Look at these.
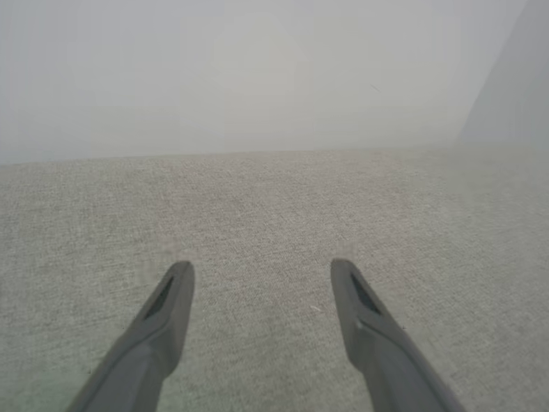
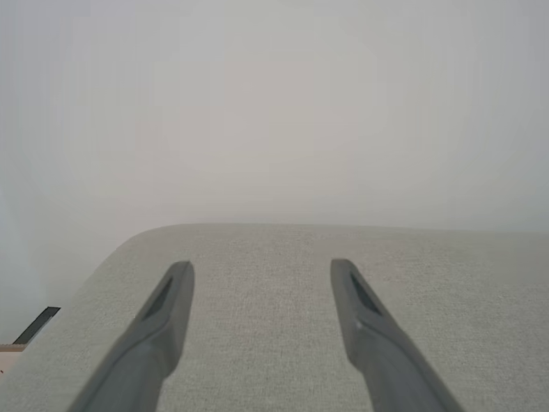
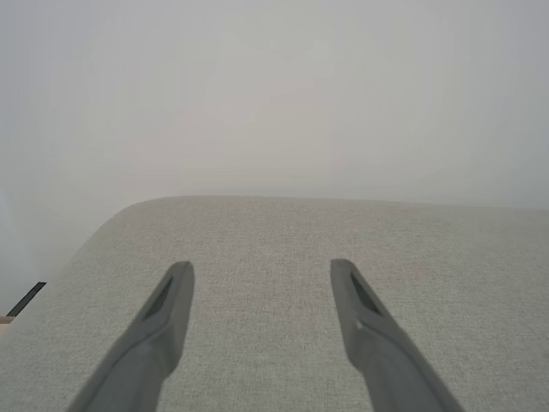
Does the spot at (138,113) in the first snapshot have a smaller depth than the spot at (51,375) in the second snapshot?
no
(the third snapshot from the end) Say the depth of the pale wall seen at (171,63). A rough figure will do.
35 cm
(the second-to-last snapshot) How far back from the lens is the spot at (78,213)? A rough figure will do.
57 cm
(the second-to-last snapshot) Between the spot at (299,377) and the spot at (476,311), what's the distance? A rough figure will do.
17 cm
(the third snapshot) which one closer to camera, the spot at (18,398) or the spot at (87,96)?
the spot at (18,398)
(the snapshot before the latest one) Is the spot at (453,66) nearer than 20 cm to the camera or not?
no
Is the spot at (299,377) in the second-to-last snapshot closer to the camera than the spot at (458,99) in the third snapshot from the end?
yes
